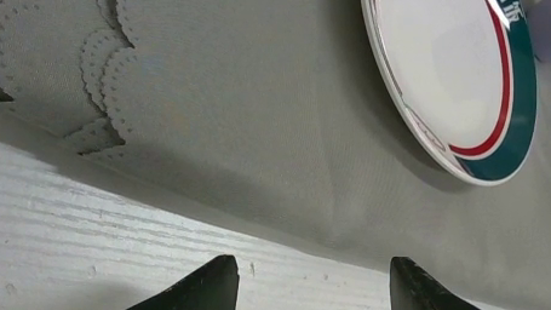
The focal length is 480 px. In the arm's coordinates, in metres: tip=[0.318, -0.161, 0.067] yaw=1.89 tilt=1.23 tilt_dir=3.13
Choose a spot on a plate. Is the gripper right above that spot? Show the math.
Plate: at (441, 5)
Where the gripper would land: (220, 278)
Error right in the picture ≈ 0.143 m
Error up in the picture ≈ 0.189 m
Picture right, in the arm's axes = (cos(yaw), sin(yaw)) = (cos(1.89), sin(1.89)) = (-0.314, 0.949)
Picture up, in the arm's axes = (-sin(yaw), cos(yaw)) = (-0.949, -0.314)
Move = error right × picture right + error up × picture up = 0.143 × (-0.314, 0.949) + 0.189 × (-0.949, -0.314) = (-0.224, 0.076) m
Target = tip + move = (0.318, -0.161) + (-0.224, 0.076) = (0.094, -0.085) m
Length of the move = √((-0.224)² + 0.076²) = 0.237 m
Lined up (within 0.02 m)? 0.237 ≥ 0.02, so no
